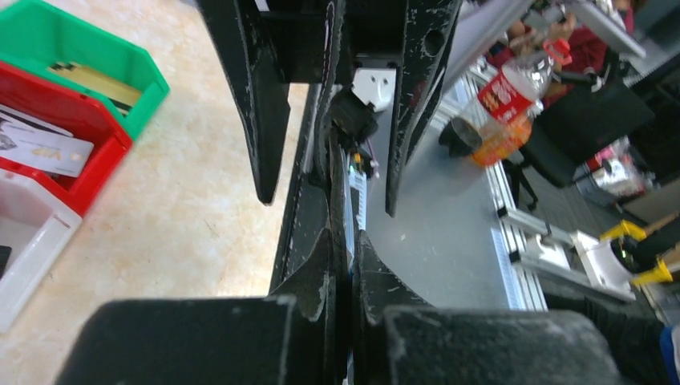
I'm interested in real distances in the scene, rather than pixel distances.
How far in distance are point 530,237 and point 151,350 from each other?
0.973 meters

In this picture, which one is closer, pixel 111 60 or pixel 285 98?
pixel 285 98

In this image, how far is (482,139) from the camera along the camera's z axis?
0.864 m

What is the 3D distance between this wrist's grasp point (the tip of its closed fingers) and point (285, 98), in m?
0.098

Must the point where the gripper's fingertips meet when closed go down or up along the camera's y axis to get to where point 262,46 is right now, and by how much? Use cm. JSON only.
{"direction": "up", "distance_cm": 8.9}

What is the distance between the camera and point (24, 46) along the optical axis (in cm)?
43.6

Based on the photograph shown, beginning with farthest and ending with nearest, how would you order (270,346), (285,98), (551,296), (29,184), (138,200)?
(551,296) > (138,200) > (29,184) > (285,98) > (270,346)

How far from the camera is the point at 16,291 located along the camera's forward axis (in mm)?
307

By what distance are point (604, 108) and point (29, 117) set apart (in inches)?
115.66

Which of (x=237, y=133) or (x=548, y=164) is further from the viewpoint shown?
(x=548, y=164)

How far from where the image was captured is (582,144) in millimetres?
2426

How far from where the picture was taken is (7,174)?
0.314 meters

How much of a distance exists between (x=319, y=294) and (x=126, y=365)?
52 millimetres

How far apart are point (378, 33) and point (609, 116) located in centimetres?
282.6

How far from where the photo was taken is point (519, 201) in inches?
100.45

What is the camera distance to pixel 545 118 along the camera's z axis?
256.6cm

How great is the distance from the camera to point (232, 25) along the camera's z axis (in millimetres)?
143

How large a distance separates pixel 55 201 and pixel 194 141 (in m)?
0.217

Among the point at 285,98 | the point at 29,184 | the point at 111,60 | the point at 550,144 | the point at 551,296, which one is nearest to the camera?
the point at 285,98

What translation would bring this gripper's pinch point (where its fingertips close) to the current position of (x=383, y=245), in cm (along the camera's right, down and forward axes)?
(6.6, 7.2, 45.7)

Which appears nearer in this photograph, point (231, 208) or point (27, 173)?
point (27, 173)

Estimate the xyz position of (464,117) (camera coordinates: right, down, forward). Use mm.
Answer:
(296, -187, 861)

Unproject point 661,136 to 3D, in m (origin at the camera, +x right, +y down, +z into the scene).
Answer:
(3.410, -0.602, 3.700)

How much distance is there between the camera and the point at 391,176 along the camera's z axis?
160 mm

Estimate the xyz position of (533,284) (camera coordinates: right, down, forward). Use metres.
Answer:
(0.418, 0.204, 0.765)

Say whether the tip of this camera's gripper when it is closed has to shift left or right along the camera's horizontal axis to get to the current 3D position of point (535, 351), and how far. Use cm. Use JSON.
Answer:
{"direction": "right", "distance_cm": 1.7}

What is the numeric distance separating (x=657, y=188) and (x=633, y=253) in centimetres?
371.8
